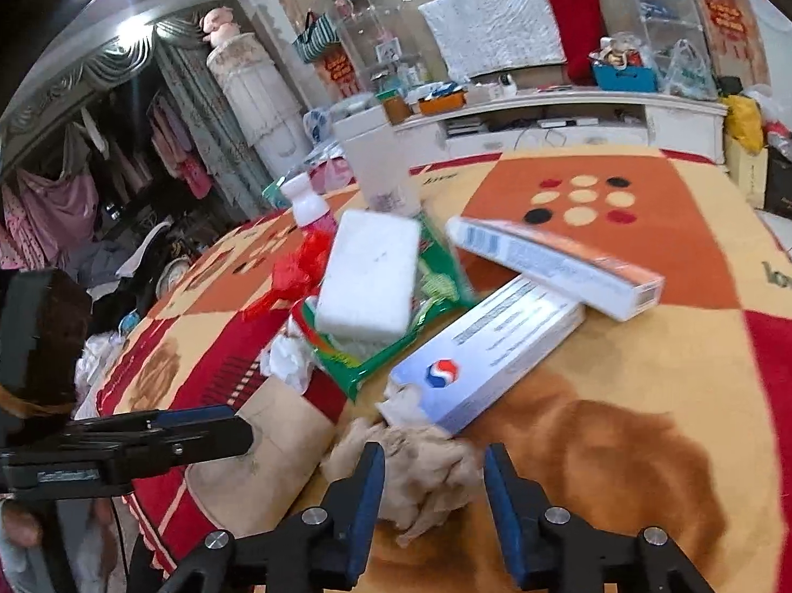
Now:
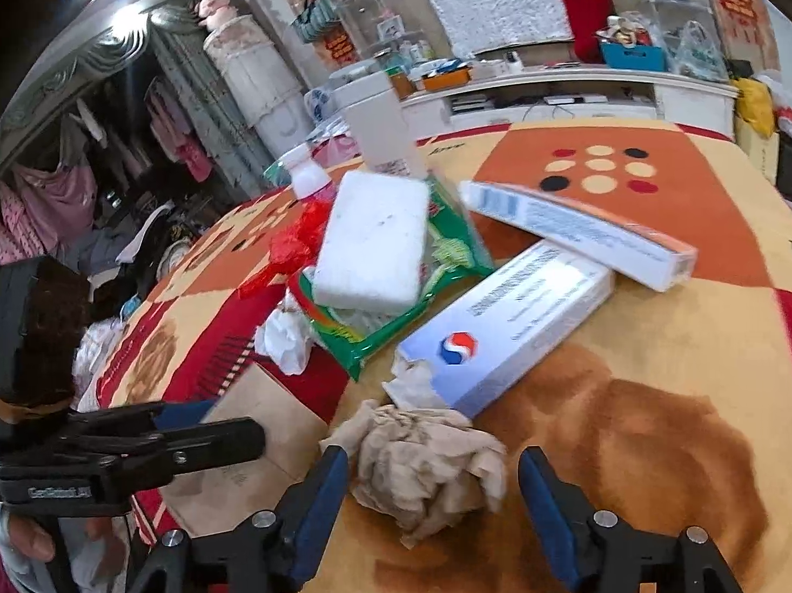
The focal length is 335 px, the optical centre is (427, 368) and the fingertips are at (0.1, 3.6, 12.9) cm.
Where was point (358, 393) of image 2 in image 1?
[354, 412]
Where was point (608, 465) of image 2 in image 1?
[574, 476]
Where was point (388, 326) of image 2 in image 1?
[382, 353]
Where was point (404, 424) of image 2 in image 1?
[396, 439]
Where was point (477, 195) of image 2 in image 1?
[463, 232]
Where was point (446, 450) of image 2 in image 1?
[432, 462]
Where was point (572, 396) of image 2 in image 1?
[543, 415]
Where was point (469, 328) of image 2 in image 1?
[452, 356]
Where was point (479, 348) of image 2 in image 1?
[461, 373]
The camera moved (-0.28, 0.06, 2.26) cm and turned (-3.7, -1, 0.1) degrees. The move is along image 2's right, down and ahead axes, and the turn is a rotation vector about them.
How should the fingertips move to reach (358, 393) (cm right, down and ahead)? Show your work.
Match in image 1: (354, 412)
Lens distortion: small
With the camera's turn undone = (354, 412) rotated by (3.7, 1, -0.1) degrees = (361, 390)
Parallax in x = 361 - 358 = 3 px, too small to triangulate
Depth ~ 18.6 cm
Right of the camera = (x - centre x) * depth / focal length = (358 - 427) * 18.6 / 335 = -3.8 cm
Down from the camera = (y - centre y) * depth / focal length = (393 - 368) * 18.6 / 335 = 1.4 cm
From the fingertips = (right, down, depth) - fingertips = (-3.8, 1.4, 18.6) - (0.1, 3.6, 12.9) = (-3.9, -2.2, 5.7) cm
Between the fingers? no
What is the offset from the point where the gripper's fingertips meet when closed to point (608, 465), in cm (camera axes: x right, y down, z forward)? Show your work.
Match in image 1: (574, 476)
Lens distortion: too large to triangulate
Depth ~ 11.5 cm
Right of the camera ~ 7.2 cm
Down from the camera ~ 3.8 cm
From the fingertips = (right, down, depth) - fingertips = (7.2, 3.8, 11.5) - (0.1, 3.6, 12.9) = (7.1, 0.2, -1.4) cm
Between the fingers? no
